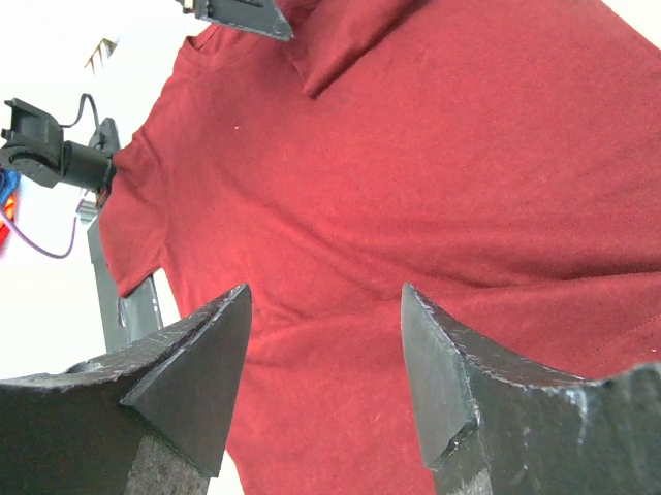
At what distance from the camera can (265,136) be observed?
423mm

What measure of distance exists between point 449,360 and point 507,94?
0.256 meters

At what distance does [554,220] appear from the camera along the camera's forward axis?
0.827 feet

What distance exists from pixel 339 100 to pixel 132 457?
0.350 m

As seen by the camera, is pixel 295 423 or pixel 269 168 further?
pixel 269 168

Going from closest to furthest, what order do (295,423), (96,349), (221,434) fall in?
(221,434) → (295,423) → (96,349)

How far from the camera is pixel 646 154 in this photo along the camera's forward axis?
0.755ft

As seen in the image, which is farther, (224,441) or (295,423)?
(295,423)

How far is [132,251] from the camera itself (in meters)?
0.526

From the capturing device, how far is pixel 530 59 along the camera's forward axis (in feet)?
0.910

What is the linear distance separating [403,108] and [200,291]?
286mm

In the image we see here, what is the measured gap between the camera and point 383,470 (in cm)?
29.0

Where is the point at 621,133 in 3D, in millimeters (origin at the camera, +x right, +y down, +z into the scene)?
(168, -67, 239)

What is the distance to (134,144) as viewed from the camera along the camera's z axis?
0.583 metres

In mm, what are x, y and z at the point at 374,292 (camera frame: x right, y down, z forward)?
(27, 36, 312)

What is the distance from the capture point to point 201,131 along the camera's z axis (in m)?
0.495

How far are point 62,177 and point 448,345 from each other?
0.618 m

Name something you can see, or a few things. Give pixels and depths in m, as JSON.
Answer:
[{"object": "cloth", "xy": [413, 154], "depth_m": 0.317}]
